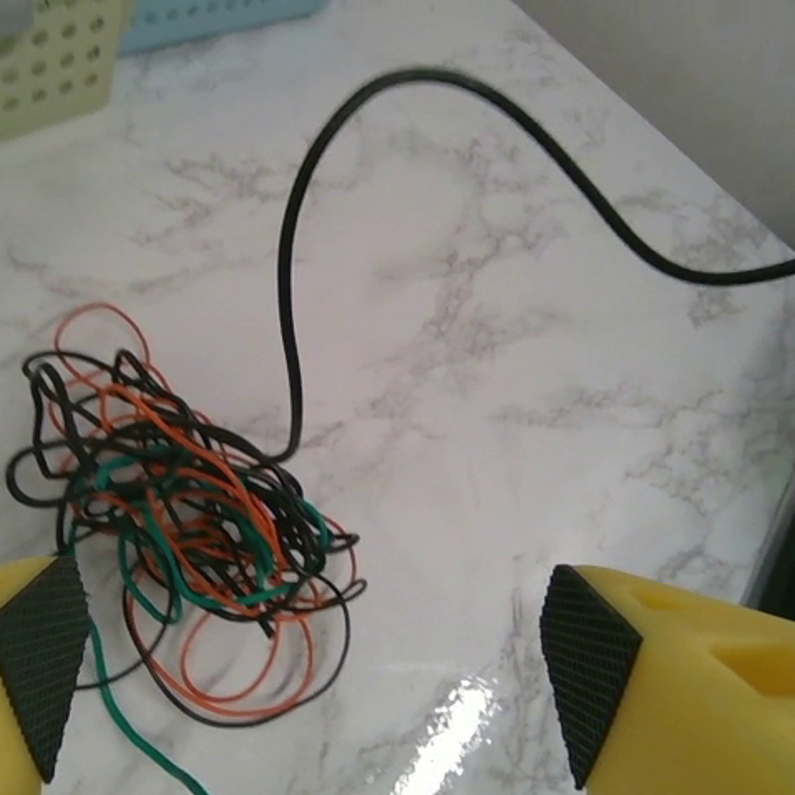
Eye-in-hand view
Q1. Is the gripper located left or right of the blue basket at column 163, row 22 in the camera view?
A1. Right.

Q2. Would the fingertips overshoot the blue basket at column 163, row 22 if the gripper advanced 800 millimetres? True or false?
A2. True.

